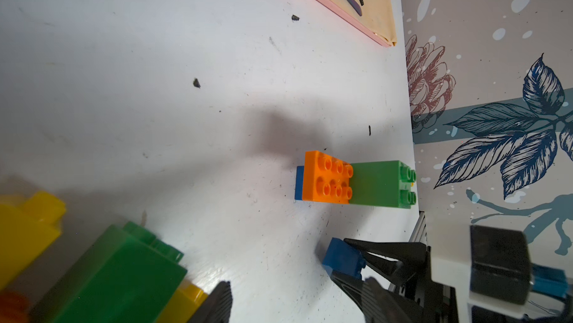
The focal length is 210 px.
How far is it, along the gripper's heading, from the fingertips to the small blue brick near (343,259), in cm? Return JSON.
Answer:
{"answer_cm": 10.1}
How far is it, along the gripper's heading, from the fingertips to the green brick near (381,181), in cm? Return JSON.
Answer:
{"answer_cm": 7.2}
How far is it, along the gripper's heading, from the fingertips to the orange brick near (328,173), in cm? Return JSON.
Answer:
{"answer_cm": 7.0}
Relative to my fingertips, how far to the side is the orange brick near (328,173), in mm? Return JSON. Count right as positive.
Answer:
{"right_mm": 24}
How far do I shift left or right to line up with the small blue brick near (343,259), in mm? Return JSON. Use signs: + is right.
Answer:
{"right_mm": 52}
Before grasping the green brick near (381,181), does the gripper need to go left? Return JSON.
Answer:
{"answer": false}
